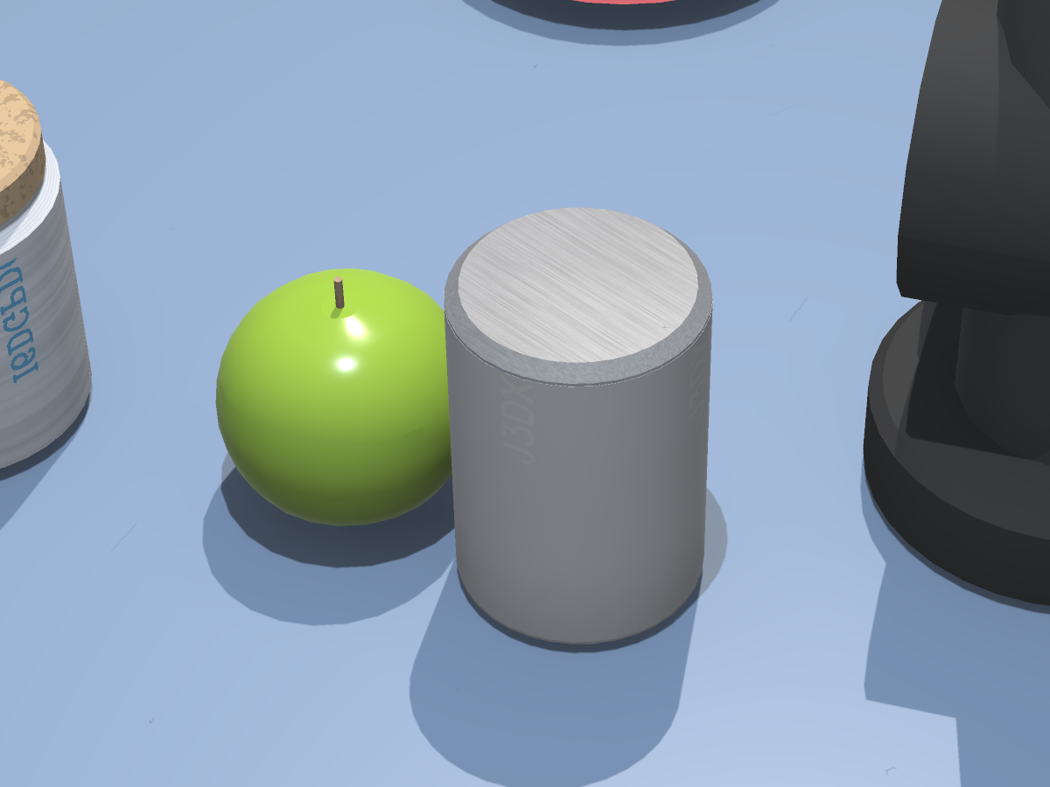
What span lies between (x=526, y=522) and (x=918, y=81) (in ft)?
1.023

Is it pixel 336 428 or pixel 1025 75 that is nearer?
pixel 1025 75

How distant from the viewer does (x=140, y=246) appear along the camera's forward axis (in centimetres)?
98.4

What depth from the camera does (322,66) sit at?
3.473 feet

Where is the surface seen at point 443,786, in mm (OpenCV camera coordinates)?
(-23, 109, 807)

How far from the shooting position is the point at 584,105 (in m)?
1.039

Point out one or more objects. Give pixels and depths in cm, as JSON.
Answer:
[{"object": "can", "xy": [578, 422], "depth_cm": 78.1}]

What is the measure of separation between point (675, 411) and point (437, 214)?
0.224 metres

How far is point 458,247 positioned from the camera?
0.981m

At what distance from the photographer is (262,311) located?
33.71 inches

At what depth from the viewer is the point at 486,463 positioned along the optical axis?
806mm

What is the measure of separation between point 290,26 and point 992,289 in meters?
0.369

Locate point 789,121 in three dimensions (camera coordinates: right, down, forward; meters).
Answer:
(0.094, -0.096, 1.029)

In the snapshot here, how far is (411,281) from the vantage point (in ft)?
3.176

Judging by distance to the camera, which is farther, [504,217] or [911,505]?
[504,217]

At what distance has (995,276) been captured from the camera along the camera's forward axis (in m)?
0.795

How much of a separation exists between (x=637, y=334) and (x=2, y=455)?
22.5 centimetres
